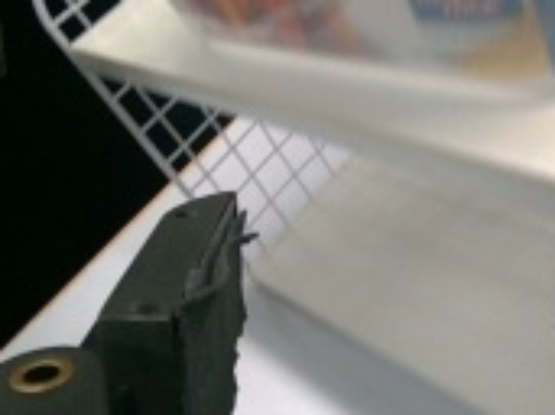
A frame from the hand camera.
distance camera to the spot at pixel (407, 34) (centimetres):
18.2
farther item, the spot at pixel (189, 410) vs the spot at pixel (394, 205):
spot at pixel (394, 205)
the spot at pixel (303, 154) camera distance (centimetres):
55.6
Distance (the spot at pixel (550, 335), the spot at pixel (303, 154)) (centimetres):
27.0
camera-nearest of the spot at pixel (481, 400) and the spot at pixel (95, 293):
spot at pixel (481, 400)
the spot at pixel (550, 335) observed depth (centimetres):
33.5
